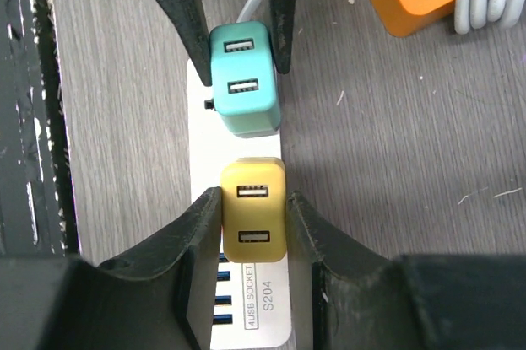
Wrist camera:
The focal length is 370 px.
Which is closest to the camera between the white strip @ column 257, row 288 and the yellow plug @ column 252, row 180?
The yellow plug is closer.
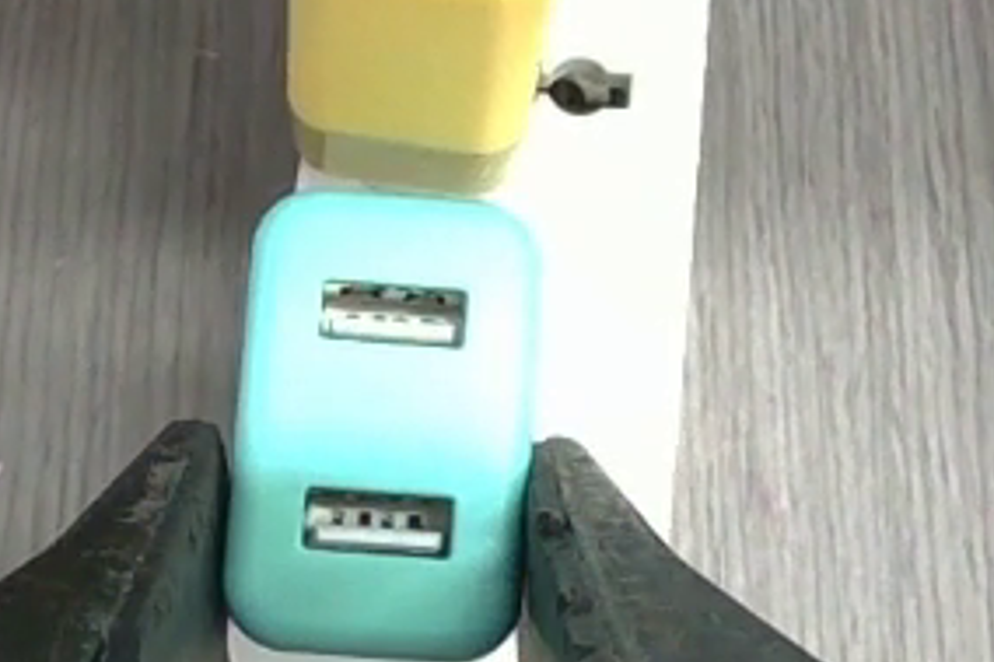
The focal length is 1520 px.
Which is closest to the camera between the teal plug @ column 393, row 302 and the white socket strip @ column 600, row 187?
The teal plug is closer.
